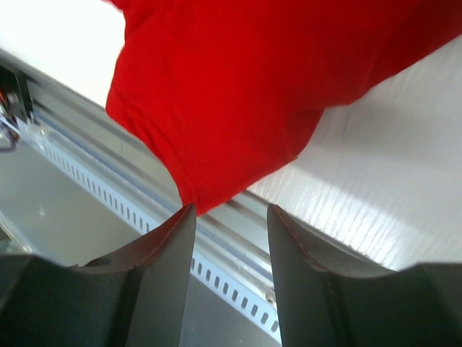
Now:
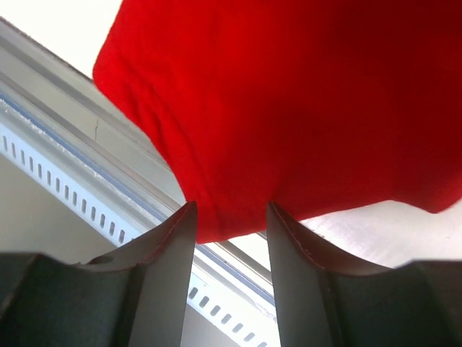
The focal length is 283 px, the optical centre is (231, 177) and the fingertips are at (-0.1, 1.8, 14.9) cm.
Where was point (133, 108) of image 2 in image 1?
[132, 126]
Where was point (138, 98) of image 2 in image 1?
[134, 119]
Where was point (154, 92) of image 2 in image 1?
[142, 114]
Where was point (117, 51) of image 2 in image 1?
[113, 91]
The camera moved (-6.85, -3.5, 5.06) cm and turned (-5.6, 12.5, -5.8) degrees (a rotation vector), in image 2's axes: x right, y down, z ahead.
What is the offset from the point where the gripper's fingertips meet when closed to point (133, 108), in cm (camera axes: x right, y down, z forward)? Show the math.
Match in image 1: (132, 126)
Lens distortion: small
Corrected for the turn = (132, 126) rotated by (5.6, -12.5, 5.8) degrees = (60, 75)
Shift in x = 60 - 133 = -73 px
Pixels from centre = 60 - 231 = -171 px
Depth = (focal length * move right - pixels from centre * move ahead) / shift = (283 * (-6.85) - (-171) * 5.06) / (-73) = (-1938.55 - (-865.26)) / (-73) = -1073.29 / (-73) = 14.7 cm
Right of the camera = (x - centre x) * depth / focal length = (133 - 231) * 14.7 / 283 = -5.1 cm
Down from the camera = (y - centre y) * depth / focal length = (108 - 177) * 14.7 / 283 = -3.6 cm
Offset = (right, down, depth) - fingertips = (-5.1, -3.6, 14.7) - (-0.1, 1.8, 14.9) = (-5.0, -5.4, -0.2) cm
If I closed now, would that point be between the fingertips? no
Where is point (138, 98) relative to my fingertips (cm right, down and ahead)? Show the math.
Match in image 1: (134, 119)
Lens distortion: small
Corrected for the turn = (134, 119) rotated by (5.6, -12.5, 5.8) degrees = (63, 67)
Shift in x = 63 - 138 = -75 px
Pixels from centre = 63 - 231 = -168 px
Depth = (focal length * move right - pixels from centre * move ahead) / shift = (283 * (-6.85) - (-168) * 5.06) / (-75) = (-1938.55 - (-850.08)) / (-75) = -1088.47 / (-75) = 14.5 cm
Right of the camera = (x - centre x) * depth / focal length = (138 - 231) * 14.5 / 283 = -4.8 cm
Down from the camera = (y - centre y) * depth / focal length = (98 - 177) * 14.5 / 283 = -4.0 cm
Offset = (right, down, depth) - fingertips = (-4.8, -4.0, 14.5) - (-0.1, 1.8, 14.9) = (-4.7, -5.8, -0.4) cm
If I closed now, would that point be between the fingertips? no
